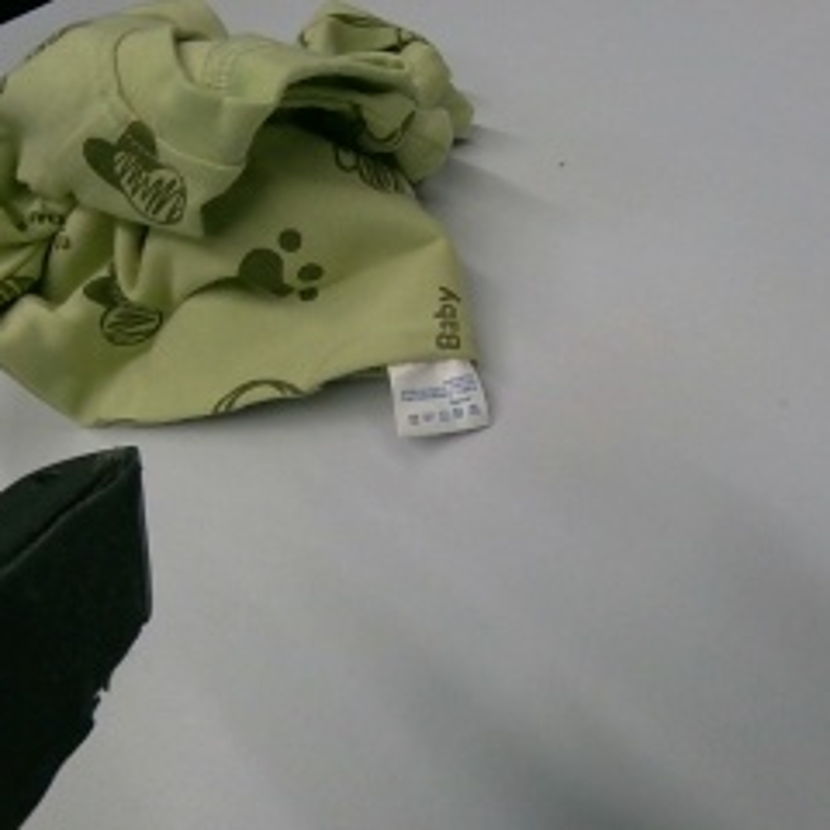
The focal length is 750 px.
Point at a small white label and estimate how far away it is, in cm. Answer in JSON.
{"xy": [434, 395], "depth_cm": 20.2}
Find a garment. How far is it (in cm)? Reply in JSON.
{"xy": [209, 226], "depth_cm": 21.4}
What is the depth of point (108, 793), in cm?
15.7
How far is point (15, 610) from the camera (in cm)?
6.4
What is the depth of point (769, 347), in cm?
20.2
